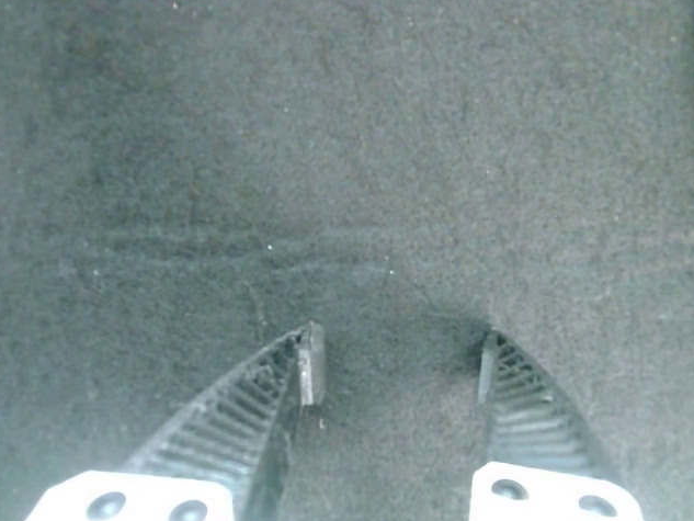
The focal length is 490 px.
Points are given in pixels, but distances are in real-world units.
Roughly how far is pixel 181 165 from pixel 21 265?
5.8cm

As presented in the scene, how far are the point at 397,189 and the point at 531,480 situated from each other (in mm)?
88

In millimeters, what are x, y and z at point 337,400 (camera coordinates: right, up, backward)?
(-3, -42, -148)

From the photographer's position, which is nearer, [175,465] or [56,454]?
[175,465]

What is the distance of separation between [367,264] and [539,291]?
0.051 m

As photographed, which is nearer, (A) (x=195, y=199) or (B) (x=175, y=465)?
(B) (x=175, y=465)

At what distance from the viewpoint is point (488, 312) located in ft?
0.473

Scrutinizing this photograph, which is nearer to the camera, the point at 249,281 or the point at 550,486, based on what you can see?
the point at 550,486

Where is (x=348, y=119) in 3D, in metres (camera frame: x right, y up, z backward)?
(0.000, 0.042, -0.147)

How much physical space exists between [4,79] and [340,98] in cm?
9.9

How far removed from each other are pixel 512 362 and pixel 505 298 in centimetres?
2.8

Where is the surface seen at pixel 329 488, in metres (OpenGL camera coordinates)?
(-0.005, -0.068, -0.149)

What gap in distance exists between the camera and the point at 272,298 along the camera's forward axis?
0.149 meters

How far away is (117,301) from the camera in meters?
0.154

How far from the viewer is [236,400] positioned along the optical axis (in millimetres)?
108

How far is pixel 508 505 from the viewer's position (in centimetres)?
7.7

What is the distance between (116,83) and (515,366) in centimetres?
13.9

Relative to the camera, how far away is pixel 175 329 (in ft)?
0.499

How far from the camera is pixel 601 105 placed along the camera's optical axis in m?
0.140

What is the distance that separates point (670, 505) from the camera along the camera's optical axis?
0.447 feet

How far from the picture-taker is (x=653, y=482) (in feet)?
0.453
